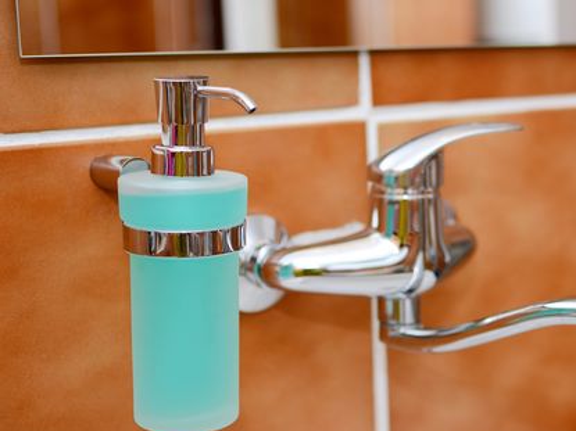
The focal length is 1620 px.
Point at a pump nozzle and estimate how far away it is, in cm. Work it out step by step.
Pixel: (188, 124)
Edges: (172, 175), (201, 76)
Span in the image = sqrt((201 - 172)**2 + (175 - 76)**2) = 103 px
Physical span ~ 5.3 cm
Distance = focal length * physical span / span in the image = 1620 * 5.3 / 103 = 83.4 cm
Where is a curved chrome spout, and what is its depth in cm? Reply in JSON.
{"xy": [515, 323], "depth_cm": 94.6}
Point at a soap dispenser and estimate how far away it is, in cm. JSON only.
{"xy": [185, 268], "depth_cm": 82.2}
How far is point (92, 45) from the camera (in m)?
0.893
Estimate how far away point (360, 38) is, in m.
1.000
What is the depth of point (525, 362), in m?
1.134
